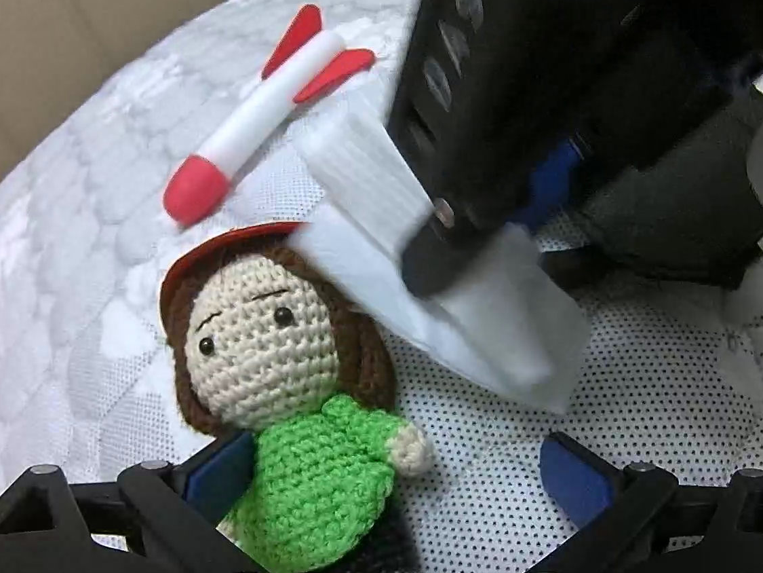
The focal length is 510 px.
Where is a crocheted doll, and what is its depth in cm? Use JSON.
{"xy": [272, 353], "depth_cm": 12.5}
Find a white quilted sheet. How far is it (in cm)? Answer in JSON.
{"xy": [35, 356], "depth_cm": 24.5}
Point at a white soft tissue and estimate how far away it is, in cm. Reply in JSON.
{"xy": [506, 328], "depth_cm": 11.7}
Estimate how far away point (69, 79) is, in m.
0.522
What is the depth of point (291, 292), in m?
0.131
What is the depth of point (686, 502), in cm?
7.9
